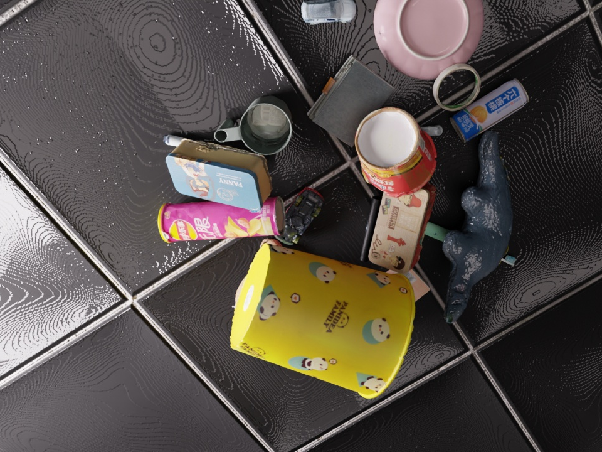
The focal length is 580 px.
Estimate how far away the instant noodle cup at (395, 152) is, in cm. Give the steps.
Opposite edges: (395, 107), (395, 197)
Real size across the view ≈ 15.2 cm
Size in pixels = 197 − 107 = 90 px
Distance from the camera = focal length × real size / size in pixels = 580 × 15.2 / 90 = 98.0 cm
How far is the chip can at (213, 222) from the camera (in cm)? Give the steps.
Opposite edges: (157, 224), (284, 216)
Real size across the view ≈ 22.5 cm
Size in pixels = √((284 − 157)² + (224 − 216)²) = 127 px
Distance from the camera = focal length × real size / size in pixels = 580 × 22.5 / 127 = 102.8 cm
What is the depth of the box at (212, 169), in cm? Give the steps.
Opposite edges: (165, 161), (271, 186)
Real size across the view ≈ 18.5 cm
Size in pixels = √((271 − 165)² + (186 − 161)²) = 109 px
Distance from the camera = focal length × real size / size in pixels = 580 × 18.5 / 109 = 98.4 cm
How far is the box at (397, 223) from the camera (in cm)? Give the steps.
Opposite edges: (428, 183), (403, 273)
Real size across the view ≈ 17.4 cm
Size in pixels = √((428 − 403)² + (273 − 183)²) = 93 px
Distance from the camera = focal length × real size / size in pixels = 580 × 17.4 / 93 = 108.5 cm
